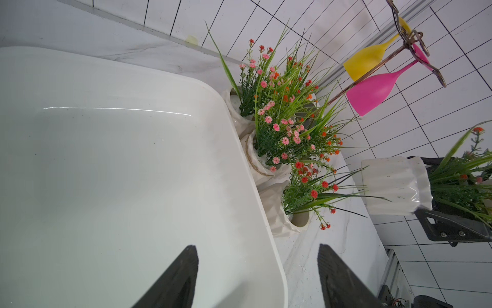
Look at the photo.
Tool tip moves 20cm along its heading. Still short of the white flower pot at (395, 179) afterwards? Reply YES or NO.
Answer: NO
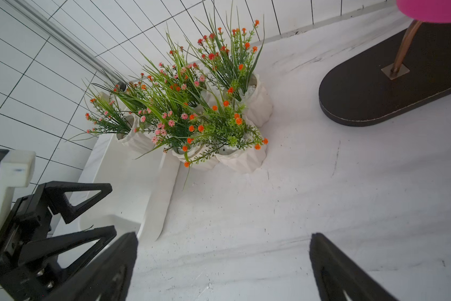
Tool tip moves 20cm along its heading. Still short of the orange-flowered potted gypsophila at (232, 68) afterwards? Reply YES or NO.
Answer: YES
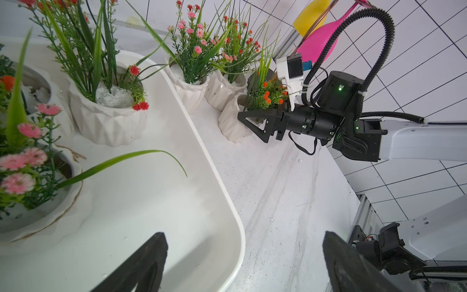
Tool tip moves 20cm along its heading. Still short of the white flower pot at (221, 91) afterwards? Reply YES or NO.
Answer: YES
